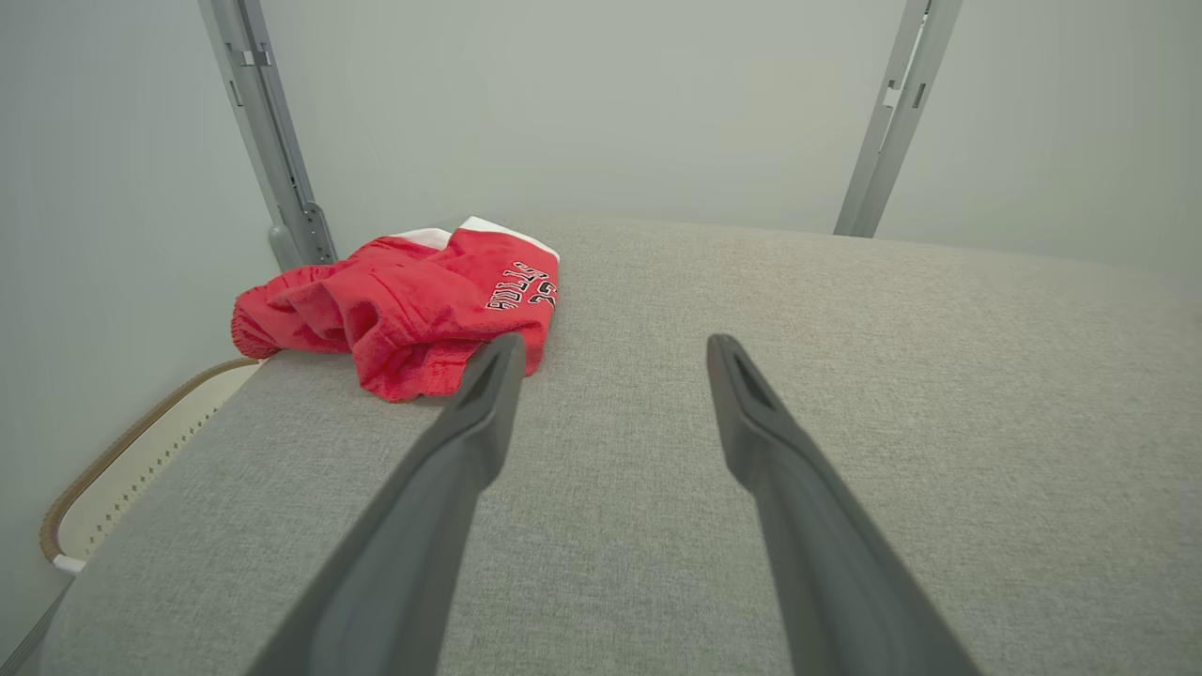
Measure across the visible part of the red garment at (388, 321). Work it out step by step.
Actual size ≈ 24.3 cm
Endpoints: (241, 352), (556, 286)
Apparent size = √((556 − 241)² + (352 − 286)²) = 322 px
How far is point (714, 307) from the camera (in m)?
0.356
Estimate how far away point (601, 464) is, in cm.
24.3
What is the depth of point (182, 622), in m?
0.187
